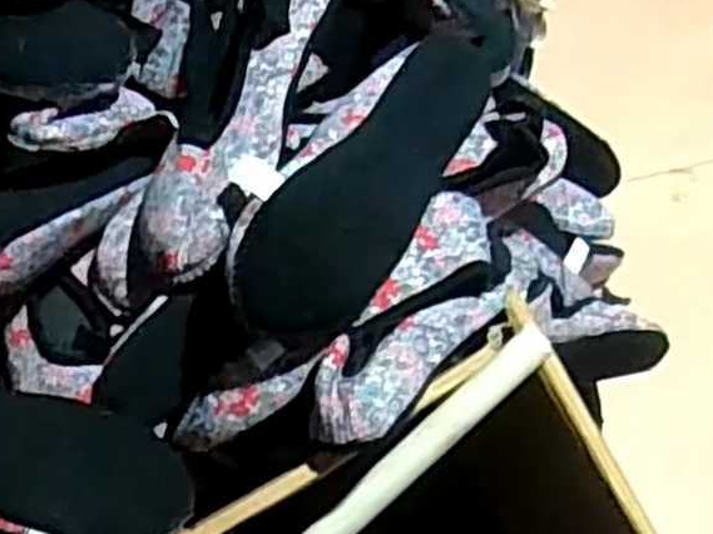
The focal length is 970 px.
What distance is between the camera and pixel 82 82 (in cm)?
66.5

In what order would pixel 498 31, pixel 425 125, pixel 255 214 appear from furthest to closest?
1. pixel 498 31
2. pixel 425 125
3. pixel 255 214

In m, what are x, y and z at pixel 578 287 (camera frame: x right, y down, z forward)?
(0.192, 0.018, 0.849)

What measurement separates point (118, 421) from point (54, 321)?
91 mm

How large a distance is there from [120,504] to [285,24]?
0.343m

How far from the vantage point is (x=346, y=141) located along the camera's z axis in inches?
25.32

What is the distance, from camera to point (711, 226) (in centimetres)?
112.1

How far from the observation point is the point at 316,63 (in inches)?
30.46

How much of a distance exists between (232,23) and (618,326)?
0.393 m

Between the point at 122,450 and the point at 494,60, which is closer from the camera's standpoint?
the point at 122,450

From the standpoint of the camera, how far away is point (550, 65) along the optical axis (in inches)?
50.89

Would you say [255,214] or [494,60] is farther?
[494,60]

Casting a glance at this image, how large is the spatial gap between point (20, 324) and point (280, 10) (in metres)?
0.286

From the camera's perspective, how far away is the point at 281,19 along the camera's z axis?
681mm

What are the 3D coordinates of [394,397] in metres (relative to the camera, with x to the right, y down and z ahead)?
(0.023, 0.080, 0.596)

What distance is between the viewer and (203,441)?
644mm

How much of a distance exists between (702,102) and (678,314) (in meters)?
0.351

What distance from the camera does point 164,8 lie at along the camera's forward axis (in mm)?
732

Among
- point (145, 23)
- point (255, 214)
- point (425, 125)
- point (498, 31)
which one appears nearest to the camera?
point (255, 214)

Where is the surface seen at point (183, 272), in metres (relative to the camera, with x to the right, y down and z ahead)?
(-0.113, 0.004, 0.634)

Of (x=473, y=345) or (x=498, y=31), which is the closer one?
(x=473, y=345)

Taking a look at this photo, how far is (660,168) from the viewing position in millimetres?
1195

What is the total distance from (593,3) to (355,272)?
35.37 inches
